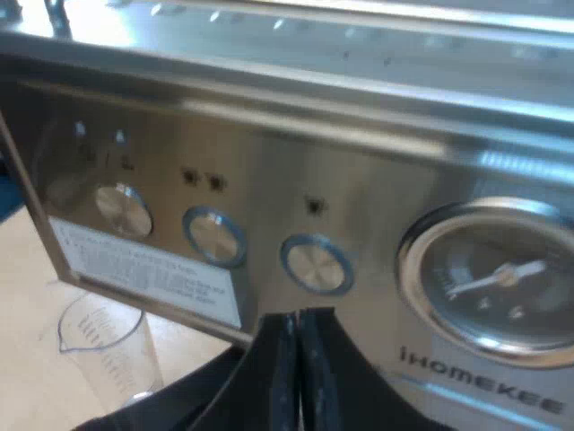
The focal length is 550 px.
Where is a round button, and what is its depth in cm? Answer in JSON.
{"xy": [316, 266], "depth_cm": 13.9}
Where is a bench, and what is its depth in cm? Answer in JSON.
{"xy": [27, 269], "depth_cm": 54.0}
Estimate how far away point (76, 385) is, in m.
0.434
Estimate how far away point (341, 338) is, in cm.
10.1
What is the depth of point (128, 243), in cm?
17.0
